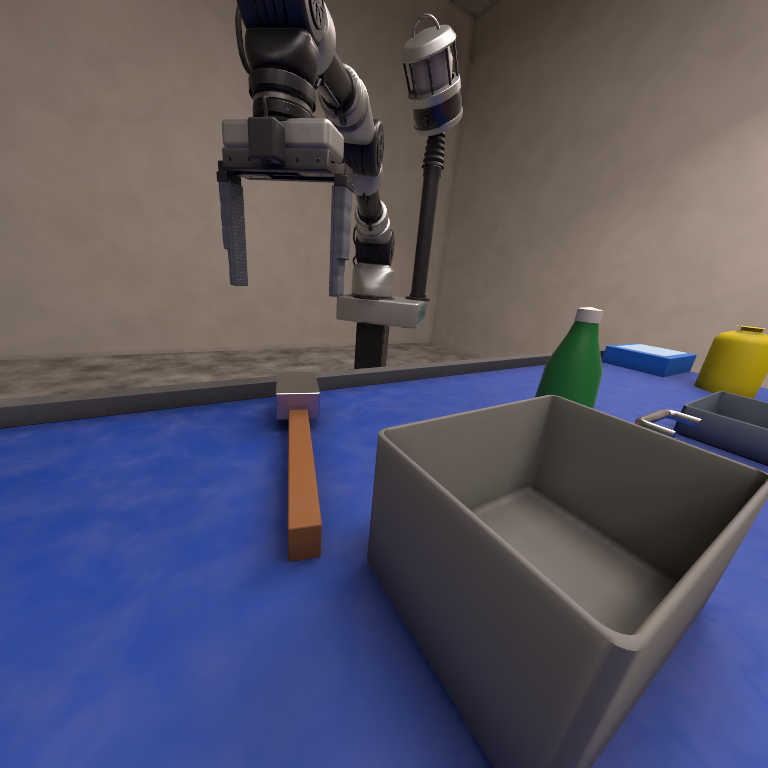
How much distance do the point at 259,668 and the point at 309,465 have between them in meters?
0.159

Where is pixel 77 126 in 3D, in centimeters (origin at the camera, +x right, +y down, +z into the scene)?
(-279.3, -234.6, 286.3)

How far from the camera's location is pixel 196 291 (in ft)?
12.255

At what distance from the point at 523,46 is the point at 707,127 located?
2549mm

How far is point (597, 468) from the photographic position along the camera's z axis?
0.300 meters

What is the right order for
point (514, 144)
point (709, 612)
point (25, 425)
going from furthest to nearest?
point (514, 144), point (25, 425), point (709, 612)

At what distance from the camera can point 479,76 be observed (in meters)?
4.420

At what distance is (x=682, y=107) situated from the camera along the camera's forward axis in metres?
2.730

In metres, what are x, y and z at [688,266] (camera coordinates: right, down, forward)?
(2.711, -1.046, 2.798)

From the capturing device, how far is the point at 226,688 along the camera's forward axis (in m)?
0.174

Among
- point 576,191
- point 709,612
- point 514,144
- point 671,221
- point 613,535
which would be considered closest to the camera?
point 709,612

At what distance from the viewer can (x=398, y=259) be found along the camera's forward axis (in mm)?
4986

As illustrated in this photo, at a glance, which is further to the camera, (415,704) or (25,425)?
(25,425)

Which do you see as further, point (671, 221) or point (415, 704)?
point (671, 221)

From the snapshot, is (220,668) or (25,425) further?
(25,425)

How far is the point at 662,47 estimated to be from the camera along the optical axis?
9.183ft

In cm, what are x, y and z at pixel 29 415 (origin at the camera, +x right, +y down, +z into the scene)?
(-45.6, 4.1, 40.5)

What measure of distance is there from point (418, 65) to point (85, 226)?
12.624 ft

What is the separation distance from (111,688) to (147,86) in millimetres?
4647

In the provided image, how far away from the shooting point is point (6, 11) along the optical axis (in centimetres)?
248.9

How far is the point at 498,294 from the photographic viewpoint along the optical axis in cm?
451.4

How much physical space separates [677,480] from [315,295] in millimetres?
4605

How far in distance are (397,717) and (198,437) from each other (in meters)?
0.370
